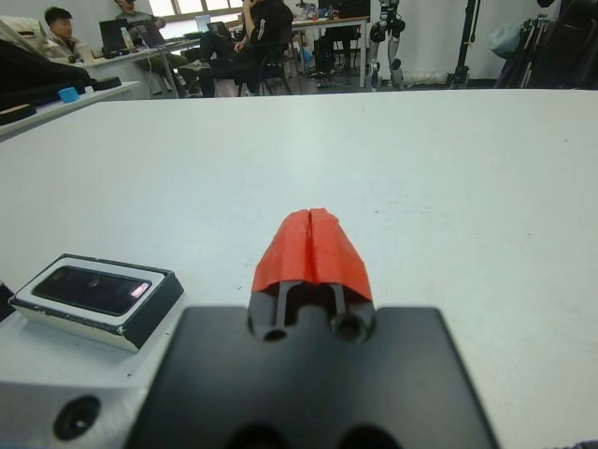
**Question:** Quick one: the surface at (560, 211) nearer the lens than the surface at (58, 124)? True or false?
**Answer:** True

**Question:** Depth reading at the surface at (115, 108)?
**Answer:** 29.4 inches

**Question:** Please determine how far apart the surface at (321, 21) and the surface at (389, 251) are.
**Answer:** 132.2 inches

